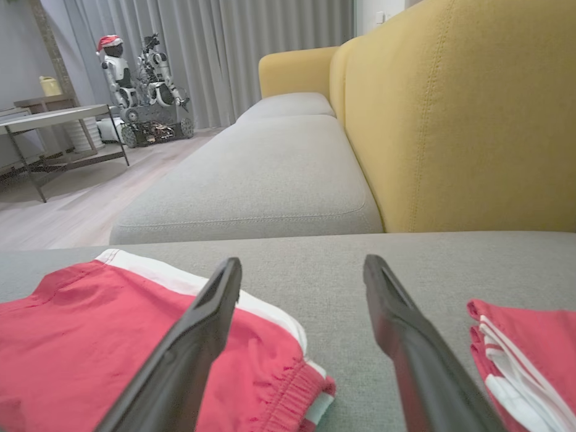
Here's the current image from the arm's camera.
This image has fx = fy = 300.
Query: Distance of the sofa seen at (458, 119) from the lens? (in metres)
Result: 0.42
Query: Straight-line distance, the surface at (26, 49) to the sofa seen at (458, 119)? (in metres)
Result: 3.70
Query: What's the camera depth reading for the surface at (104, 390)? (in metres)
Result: 0.19
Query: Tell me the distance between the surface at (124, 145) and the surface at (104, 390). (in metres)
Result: 3.44
